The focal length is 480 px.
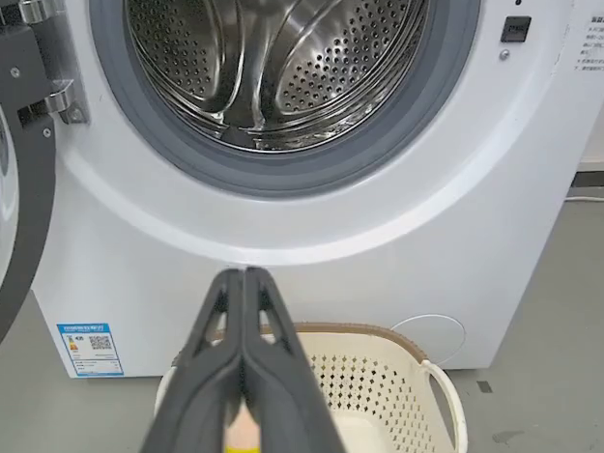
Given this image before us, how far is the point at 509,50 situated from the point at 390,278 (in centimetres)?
26.6

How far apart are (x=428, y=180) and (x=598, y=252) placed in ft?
2.150

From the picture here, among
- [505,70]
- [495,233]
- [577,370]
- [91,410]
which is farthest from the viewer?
[577,370]

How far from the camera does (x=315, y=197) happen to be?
523 millimetres

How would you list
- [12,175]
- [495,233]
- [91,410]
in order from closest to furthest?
[12,175]
[495,233]
[91,410]

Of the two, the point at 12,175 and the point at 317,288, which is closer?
the point at 12,175

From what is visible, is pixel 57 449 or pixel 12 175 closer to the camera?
pixel 12 175

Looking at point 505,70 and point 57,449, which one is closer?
point 505,70

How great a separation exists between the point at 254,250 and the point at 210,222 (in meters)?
0.061

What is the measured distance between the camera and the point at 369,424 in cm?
62.1

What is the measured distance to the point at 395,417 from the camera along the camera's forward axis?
0.599 meters

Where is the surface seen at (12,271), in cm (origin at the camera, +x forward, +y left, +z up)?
(38.4, 25.3, -3.9)

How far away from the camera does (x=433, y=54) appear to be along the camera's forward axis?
454 millimetres

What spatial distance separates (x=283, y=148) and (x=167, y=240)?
0.165 metres

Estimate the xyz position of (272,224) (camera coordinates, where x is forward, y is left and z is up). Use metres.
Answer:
(0.536, 0.036, 0.001)

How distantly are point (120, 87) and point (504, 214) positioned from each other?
1.372 feet

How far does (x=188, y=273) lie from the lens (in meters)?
0.543

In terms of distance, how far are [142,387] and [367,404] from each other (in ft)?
1.073

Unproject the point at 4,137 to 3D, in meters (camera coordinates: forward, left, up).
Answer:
(0.270, 0.180, 0.054)

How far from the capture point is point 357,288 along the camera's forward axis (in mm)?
575

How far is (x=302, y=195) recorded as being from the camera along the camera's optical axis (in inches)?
20.50

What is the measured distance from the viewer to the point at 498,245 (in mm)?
556

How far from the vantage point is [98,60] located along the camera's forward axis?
42.3cm
